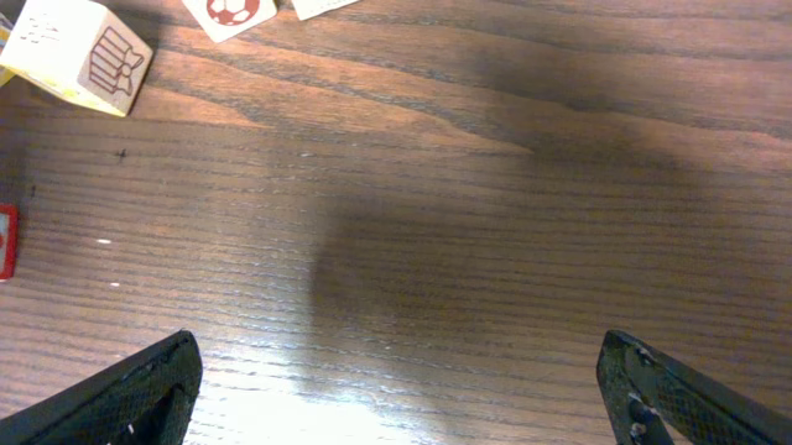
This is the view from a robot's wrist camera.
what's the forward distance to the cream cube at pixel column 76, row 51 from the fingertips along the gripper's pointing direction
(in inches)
2.9 in

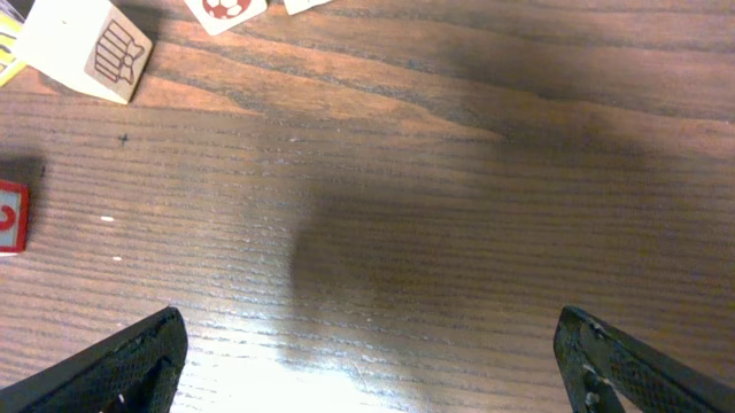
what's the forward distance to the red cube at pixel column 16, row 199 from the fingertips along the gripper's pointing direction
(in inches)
2.6 in

